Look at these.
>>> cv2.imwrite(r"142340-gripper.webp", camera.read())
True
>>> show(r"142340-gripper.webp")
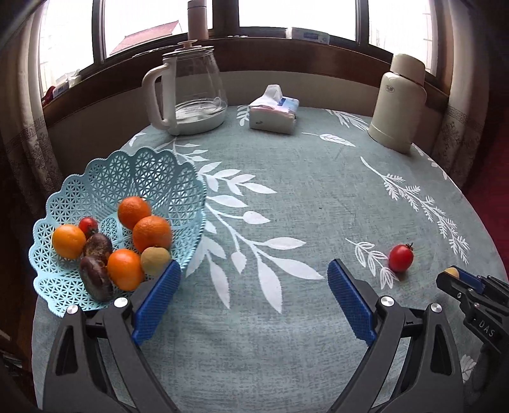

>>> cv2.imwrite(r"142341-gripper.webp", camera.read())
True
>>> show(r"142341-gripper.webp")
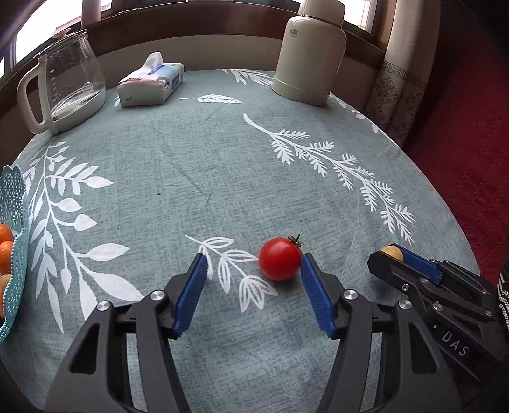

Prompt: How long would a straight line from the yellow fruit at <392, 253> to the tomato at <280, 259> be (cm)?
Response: 9.2

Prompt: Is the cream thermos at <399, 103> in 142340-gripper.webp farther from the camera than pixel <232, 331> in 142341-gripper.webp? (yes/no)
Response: yes

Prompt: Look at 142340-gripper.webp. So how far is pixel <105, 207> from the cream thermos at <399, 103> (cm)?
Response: 57.8

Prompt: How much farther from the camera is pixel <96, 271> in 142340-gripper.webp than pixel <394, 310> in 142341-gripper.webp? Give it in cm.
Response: 5.6

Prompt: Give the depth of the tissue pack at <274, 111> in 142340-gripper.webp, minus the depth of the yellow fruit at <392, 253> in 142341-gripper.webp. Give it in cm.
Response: 23.1

